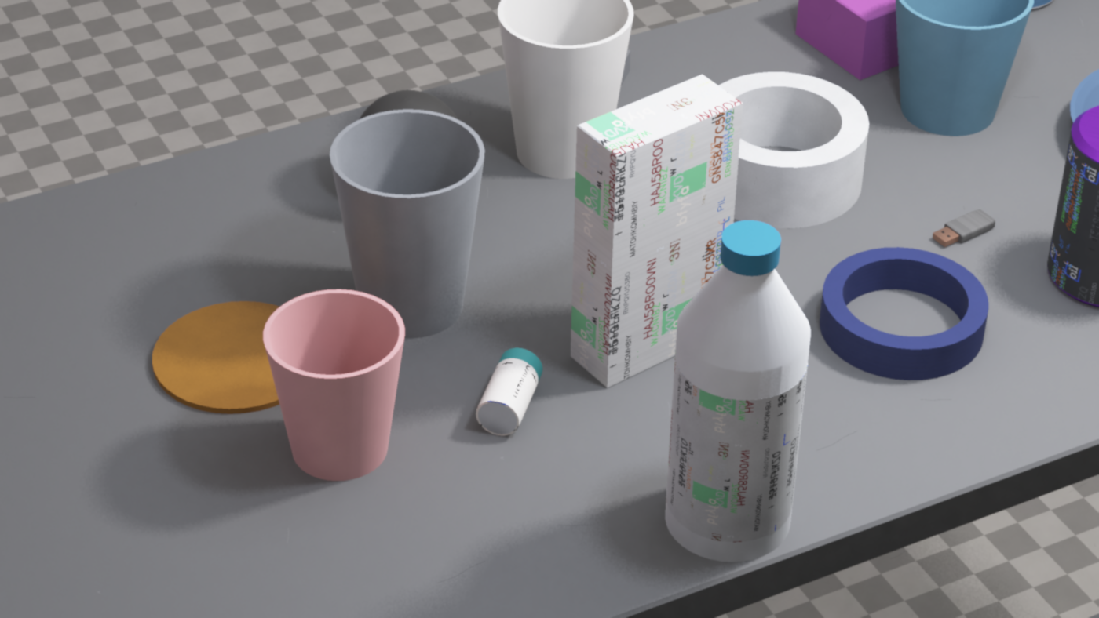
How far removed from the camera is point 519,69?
5.096 ft

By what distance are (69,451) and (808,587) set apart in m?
1.106

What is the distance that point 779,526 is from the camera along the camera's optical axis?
52.10 inches

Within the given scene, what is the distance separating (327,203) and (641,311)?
263 millimetres

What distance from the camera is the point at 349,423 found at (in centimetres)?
133.7

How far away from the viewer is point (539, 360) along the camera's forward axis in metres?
1.425

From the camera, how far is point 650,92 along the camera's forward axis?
1686 millimetres

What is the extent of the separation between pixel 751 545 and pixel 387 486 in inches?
8.20

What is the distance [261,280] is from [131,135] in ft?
4.783

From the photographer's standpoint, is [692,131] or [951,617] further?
[951,617]

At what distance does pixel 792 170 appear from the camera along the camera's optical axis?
1.536m

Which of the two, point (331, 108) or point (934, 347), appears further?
point (331, 108)

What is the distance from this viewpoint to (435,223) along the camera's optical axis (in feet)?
4.620

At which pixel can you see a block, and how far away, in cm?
(852, 33), 168.9 cm

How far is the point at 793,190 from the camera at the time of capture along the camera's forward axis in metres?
1.546

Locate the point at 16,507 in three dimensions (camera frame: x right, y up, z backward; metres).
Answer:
(-0.295, -0.110, -1.349)

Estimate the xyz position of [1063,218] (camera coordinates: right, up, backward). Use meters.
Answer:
(0.314, 0.055, -1.490)

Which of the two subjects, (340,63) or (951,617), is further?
(340,63)
